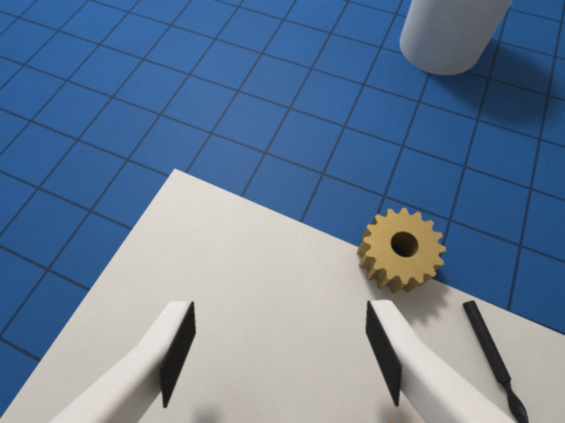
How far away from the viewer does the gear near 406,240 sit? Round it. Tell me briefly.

The depth of the gear near 406,240 is 0.19 meters.

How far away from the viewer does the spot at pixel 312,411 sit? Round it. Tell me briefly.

The depth of the spot at pixel 312,411 is 0.16 meters.

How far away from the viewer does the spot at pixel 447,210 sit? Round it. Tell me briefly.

The depth of the spot at pixel 447,210 is 0.21 meters.

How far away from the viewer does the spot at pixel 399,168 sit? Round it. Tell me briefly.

The depth of the spot at pixel 399,168 is 0.22 meters.

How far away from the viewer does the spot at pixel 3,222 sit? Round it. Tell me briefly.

The depth of the spot at pixel 3,222 is 0.21 meters.

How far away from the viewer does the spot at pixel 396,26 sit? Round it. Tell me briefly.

The depth of the spot at pixel 396,26 is 0.27 meters.

